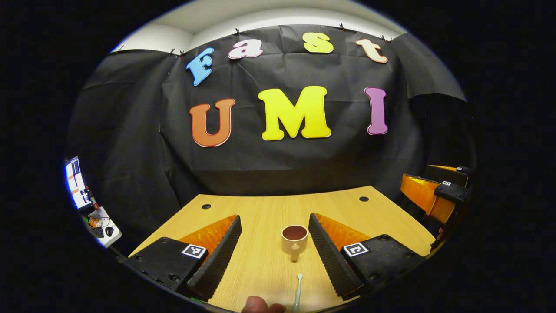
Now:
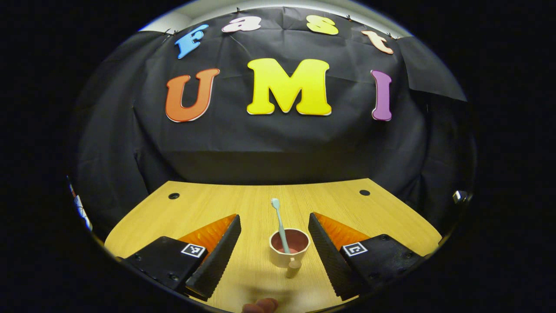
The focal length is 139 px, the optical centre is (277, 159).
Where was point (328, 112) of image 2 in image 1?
[328, 134]
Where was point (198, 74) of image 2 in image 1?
[217, 104]
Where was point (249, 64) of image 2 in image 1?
[259, 95]
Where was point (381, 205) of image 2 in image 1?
[377, 210]
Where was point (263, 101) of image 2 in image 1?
[274, 129]
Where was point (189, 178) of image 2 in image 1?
[217, 192]
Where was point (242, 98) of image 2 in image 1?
[257, 126]
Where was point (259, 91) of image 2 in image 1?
[270, 120]
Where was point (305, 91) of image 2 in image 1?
[307, 118]
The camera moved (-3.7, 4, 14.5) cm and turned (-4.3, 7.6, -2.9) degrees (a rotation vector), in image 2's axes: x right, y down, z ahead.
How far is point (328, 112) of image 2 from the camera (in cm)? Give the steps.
Same point in image 1: (328, 134)
Lens distortion: too large to triangulate
Depth by eye ≈ 52.4 cm
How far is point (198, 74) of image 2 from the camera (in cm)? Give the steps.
Same point in image 1: (217, 104)
Lens distortion: too large to triangulate
Depth by eye ≈ 47.2 cm
